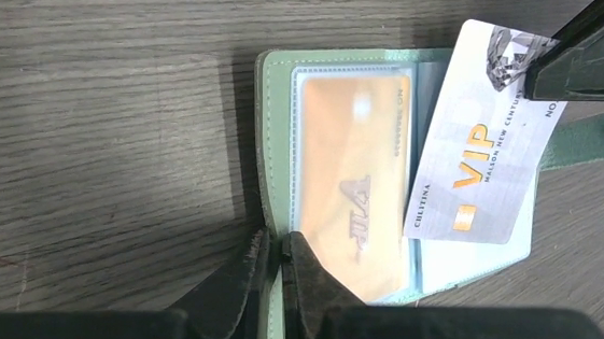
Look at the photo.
How long is it, the pale VIP card at 491,127? Roughly is fine. Use a full sentence. Answer: The maximum extent of the pale VIP card at 491,127 is roughly 8 cm.
